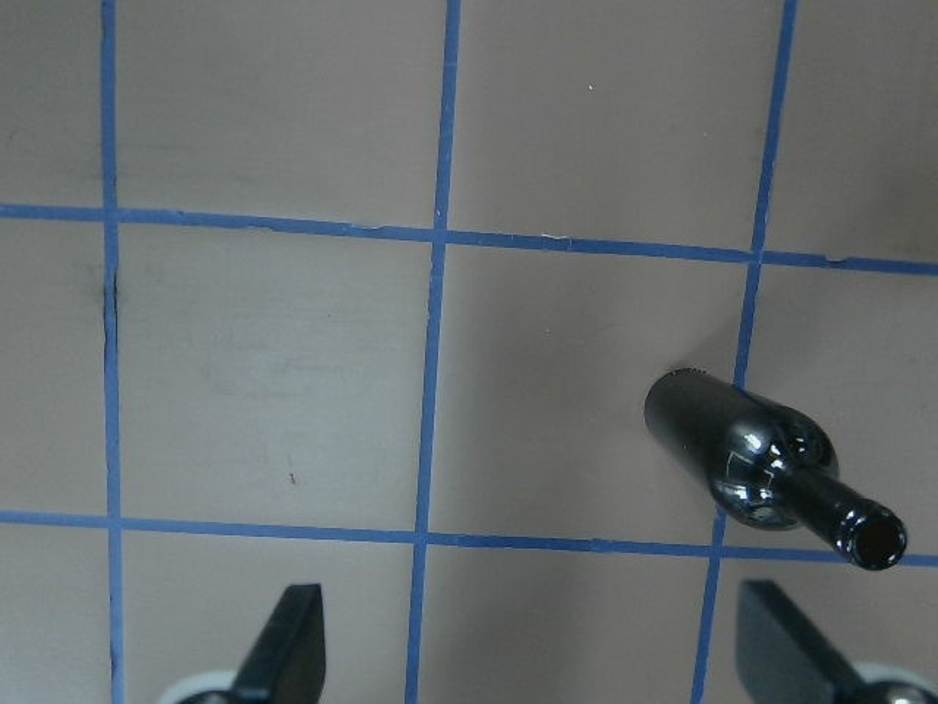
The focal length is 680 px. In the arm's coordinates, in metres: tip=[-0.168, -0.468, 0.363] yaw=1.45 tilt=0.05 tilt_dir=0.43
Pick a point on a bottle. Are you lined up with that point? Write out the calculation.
Bottle: at (764, 458)
Where the gripper would land: (477, 360)
Offset right in the image ≈ 0.149 m
Offset up in the image ≈ -0.030 m
Image right, in the arm's axes = (cos(yaw), sin(yaw)) = (cos(1.45), sin(1.45)) = (0.121, 0.993)
Image up, in the arm's axes = (-sin(yaw), cos(yaw)) = (-0.993, 0.121)
Move = offset right * image right + offset up * image up = 0.149 * (0.121, 0.993) + (-0.030) * (-0.993, 0.121) = (0.048, 0.144) m
Target = tip + move = (-0.168, -0.468) + (0.048, 0.144) = (-0.120, -0.324) m
Length of the move = sqrt(0.048^2 + 0.144^2) = 0.152 m
Lined up (within 0.02 m)? 0.152 >= 0.02, so no
